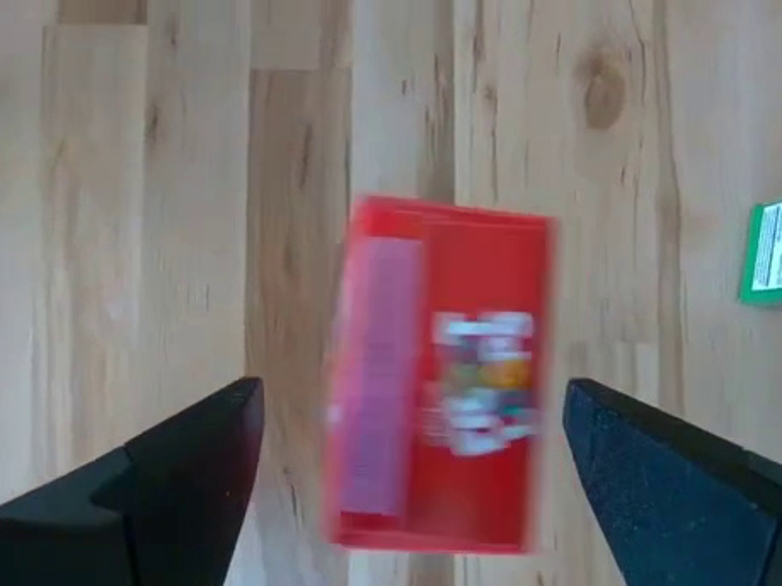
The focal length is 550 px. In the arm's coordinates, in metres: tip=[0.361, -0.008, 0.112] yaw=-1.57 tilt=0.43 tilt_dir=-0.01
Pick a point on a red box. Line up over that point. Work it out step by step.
Red box: pixel (440, 373)
Going straight down, the gripper lands at: (423, 405)
Offset right in the picture ≈ 0.004 m
Offset up in the picture ≈ 0.006 m
Picture right, in the arm's axes = (cos(yaw), sin(yaw)) = (cos(-1.57), sin(-1.57)) = (0.001, -1.000)
Picture up, in the arm's axes = (-sin(yaw), cos(yaw)) = (1.000, 0.001)
Move = offset right × picture right + offset up × picture up = 0.004 × (0.001, -1.000) + 0.006 × (1.000, 0.001) = (0.006, -0.004) m
Target = tip + move = (0.361, -0.008) + (0.006, -0.004) = (0.367, -0.012) m
Length of the move = √(0.006² + (-0.004)²) = 0.007 m
Lined up to begin with (within 0.02 m)? 0.007 < 0.02, so yes
